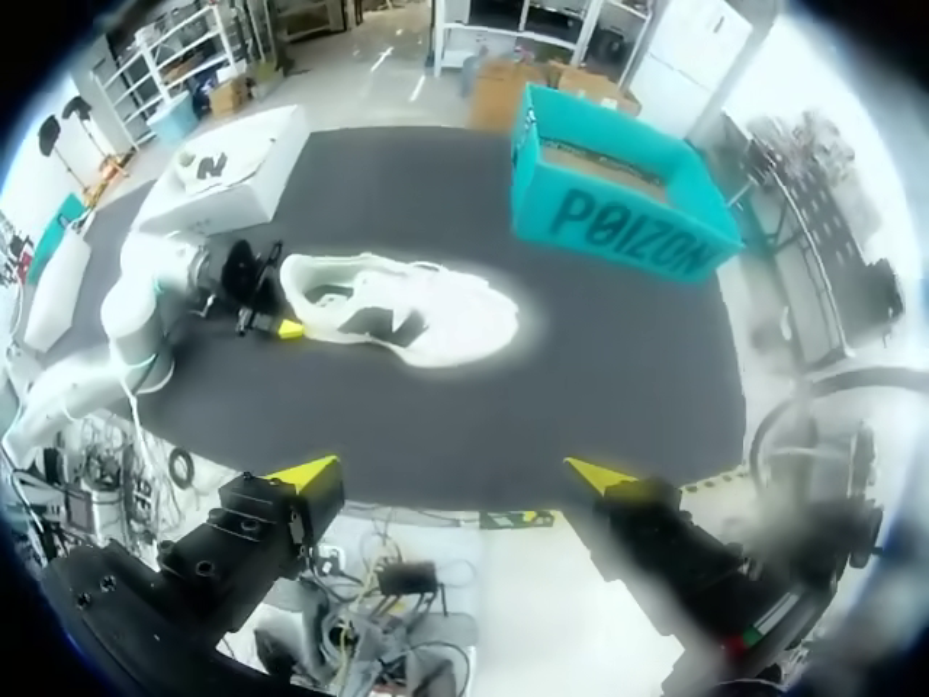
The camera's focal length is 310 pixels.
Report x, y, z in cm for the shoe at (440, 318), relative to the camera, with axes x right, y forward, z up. [-1.6, 34.1, 3.5]
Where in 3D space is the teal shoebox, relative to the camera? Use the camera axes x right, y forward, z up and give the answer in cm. [19.9, 32.3, 21.1]
